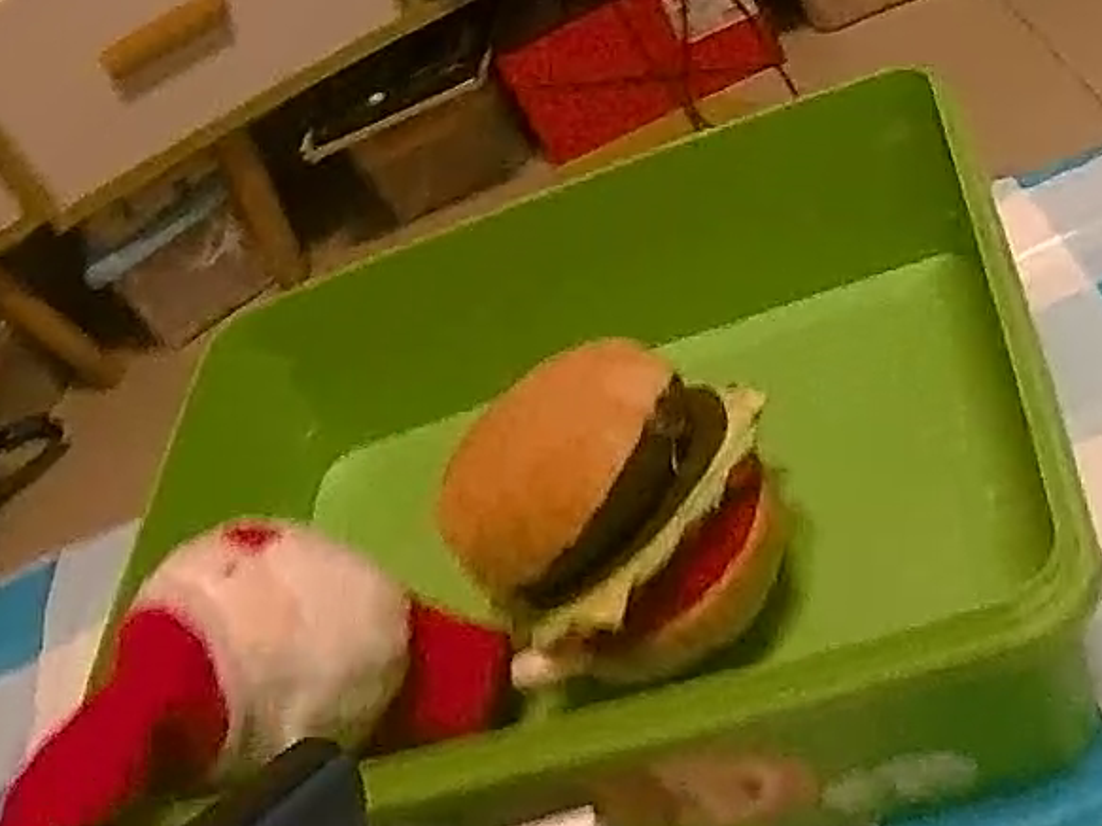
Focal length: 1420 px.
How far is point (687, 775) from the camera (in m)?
0.278
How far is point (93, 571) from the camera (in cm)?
48.9
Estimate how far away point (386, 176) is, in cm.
122.3
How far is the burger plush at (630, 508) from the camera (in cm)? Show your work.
Physical size ≈ 7.2 cm
Endpoints: (478, 584), (754, 447)
Size in pixels = √((754 - 478)² + (584 - 447)²) = 308 px
Depth = focal length × physical size / size in pixels = 1420 × 7.2 / 308 = 33.2 cm
